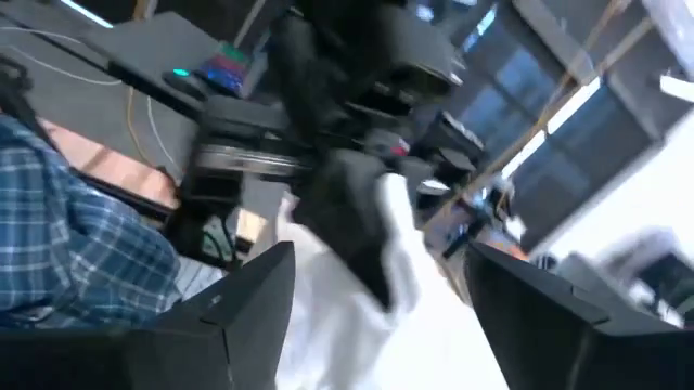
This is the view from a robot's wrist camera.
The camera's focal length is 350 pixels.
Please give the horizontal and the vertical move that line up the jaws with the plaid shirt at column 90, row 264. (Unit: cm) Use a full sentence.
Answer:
The gripper is lined up with the plaid shirt at column 90, row 264 once it moves 29 cm to the left and 14 cm down.
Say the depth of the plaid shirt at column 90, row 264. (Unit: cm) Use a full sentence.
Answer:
In this image, the depth of the plaid shirt at column 90, row 264 is roughly 37 cm.
